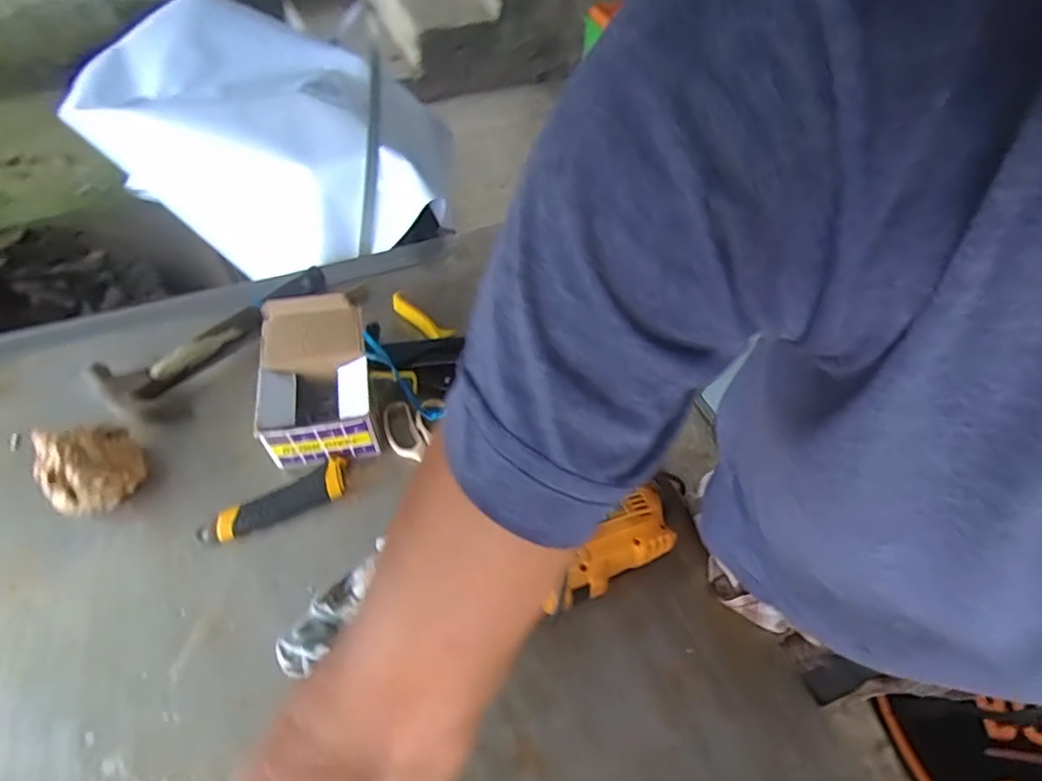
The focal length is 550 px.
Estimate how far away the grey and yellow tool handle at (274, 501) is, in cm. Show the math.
Opposite edges: (198, 538), (350, 463)
Physical size ≈ 17.4 cm
Size in pixels = √((350 - 198)² + (538 - 463)²) = 169 px
Distance = focal length · physical size / size in pixels = 550 · 17.4 / 169 = 56.6 cm
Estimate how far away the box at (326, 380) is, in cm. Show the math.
Opposite edges: (318, 294), (317, 464)
Physical size ≈ 18.9 cm
Size in pixels = √((318 - 317)² + (464 - 294)²) = 170 px
Distance = focal length · physical size / size in pixels = 550 · 18.9 / 170 = 61.1 cm
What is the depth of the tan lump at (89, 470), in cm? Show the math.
Opposite edges: (32, 470), (149, 470)
Physical size ≈ 11.5 cm
Size in pixels = 149 - 32 = 117 px
Distance = focal length · physical size / size in pixels = 550 · 11.5 / 117 = 54.1 cm
